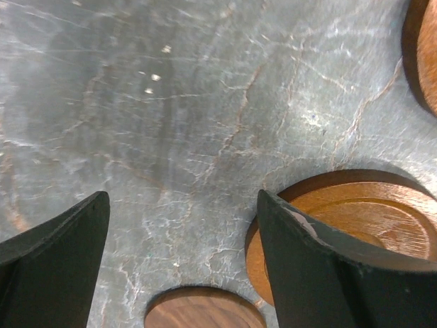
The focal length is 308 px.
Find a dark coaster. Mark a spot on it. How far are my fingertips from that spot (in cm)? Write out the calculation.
Where the fingertips would meet: at (181, 197), depth ≈ 14.9 cm
Dark coaster: at (203, 310), depth ≈ 21.1 cm
Ahead = object depth - fingertip depth = 21.1 - 14.9 = 6.2 cm
Right of the fingertips ≈ 1.4 cm
Down from the fingertips ≈ 8.7 cm
Total distance = sqrt(ahead^2 + right^2 + down^2) = sqrt(6.2^2 + 1.4^2 + 8.7^2) = 10.8 cm
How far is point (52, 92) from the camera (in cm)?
14.9
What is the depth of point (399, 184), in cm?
14.3
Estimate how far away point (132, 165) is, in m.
0.165
